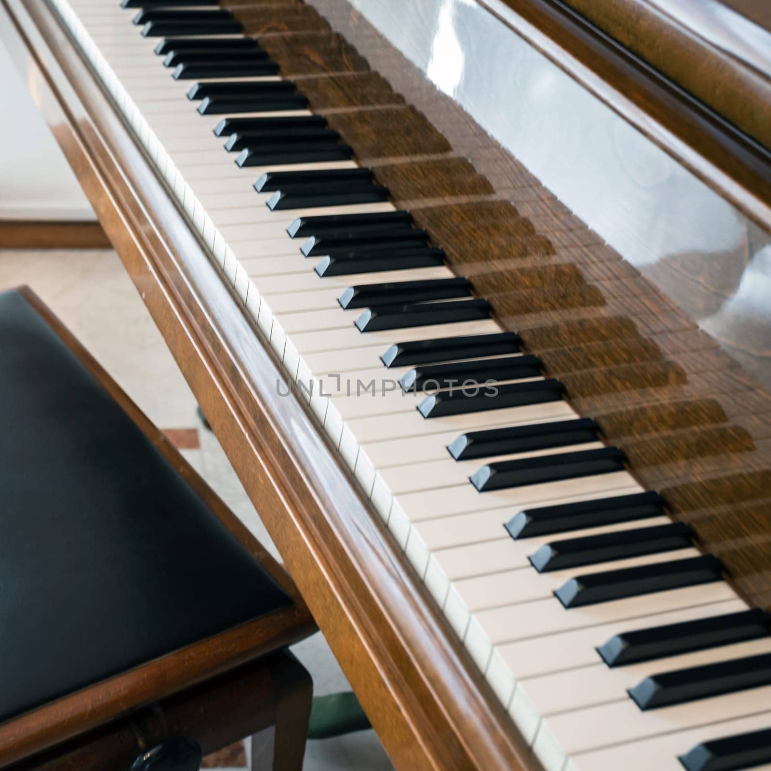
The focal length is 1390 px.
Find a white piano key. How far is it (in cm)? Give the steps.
Position in the image: (591, 614)
Endpoints: (483, 628), (732, 591)
Size in the image = sqrt((732 - 483)**2 + (628 - 591)**2) = 252 px
Actual size ~ 13.8 cm
Distance from the camera = focal length * actual size / size in the image = 1390 * 13.8 / 252 = 76.1 cm
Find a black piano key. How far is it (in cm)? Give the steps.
Position in the image: (638, 580)
Endpoints: (554, 594), (719, 566)
Size in the image = sqrt((719 - 554)**2 + (594 - 566)**2) = 167 px
Actual size ~ 9.4 cm
Distance from the camera = focal length * actual size / size in the image = 1390 * 9.4 / 167 = 78.2 cm
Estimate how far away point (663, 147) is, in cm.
76.6
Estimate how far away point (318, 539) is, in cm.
85.8
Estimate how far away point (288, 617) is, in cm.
95.8
